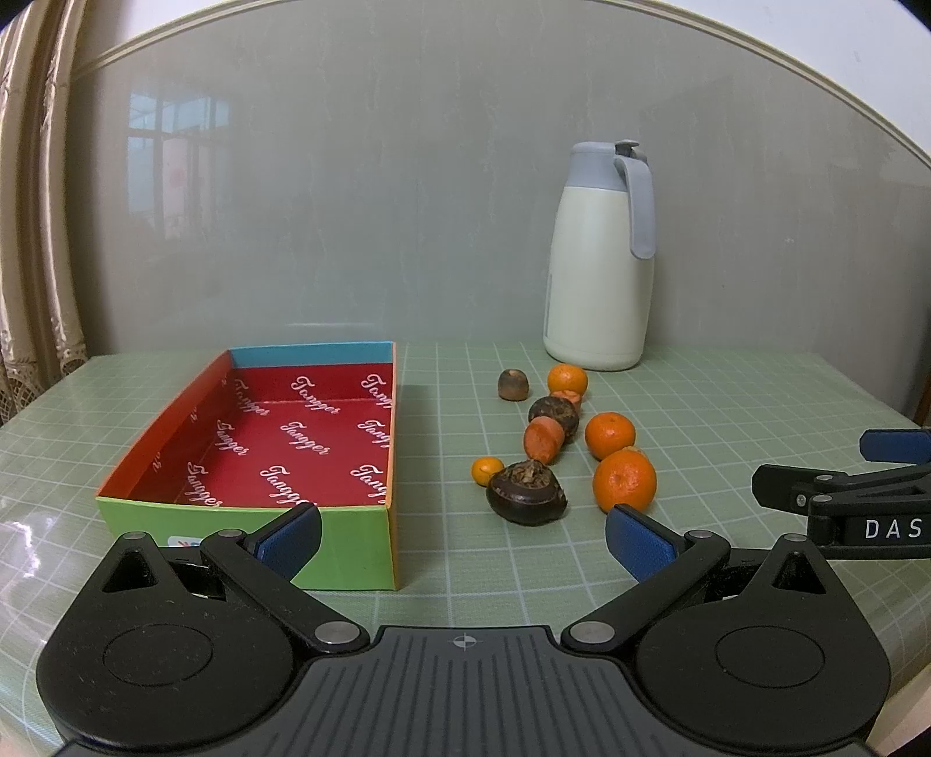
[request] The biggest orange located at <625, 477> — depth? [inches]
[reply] About 10.1 in from the camera.
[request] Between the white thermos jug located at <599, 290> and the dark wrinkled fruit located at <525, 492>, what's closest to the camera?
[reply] The dark wrinkled fruit is nearer.
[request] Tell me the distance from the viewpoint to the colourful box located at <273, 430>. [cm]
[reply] 35.4 cm from the camera.
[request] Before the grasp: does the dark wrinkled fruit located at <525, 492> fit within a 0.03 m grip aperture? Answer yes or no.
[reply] no
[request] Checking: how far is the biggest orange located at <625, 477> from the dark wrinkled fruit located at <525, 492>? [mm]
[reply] Straight line: 65 mm.
